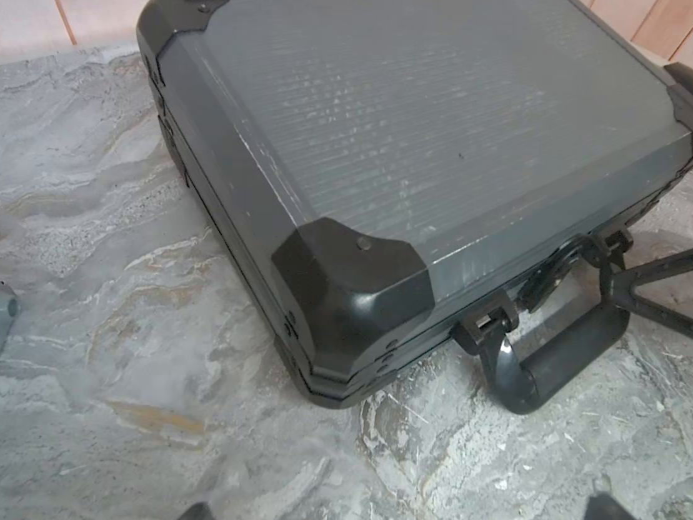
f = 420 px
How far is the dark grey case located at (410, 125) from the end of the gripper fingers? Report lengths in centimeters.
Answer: 16.2 centimetres
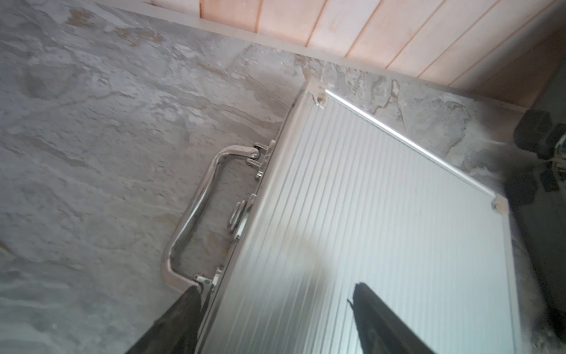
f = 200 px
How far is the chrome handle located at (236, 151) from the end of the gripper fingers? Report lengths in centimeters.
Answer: 11.6 centimetres
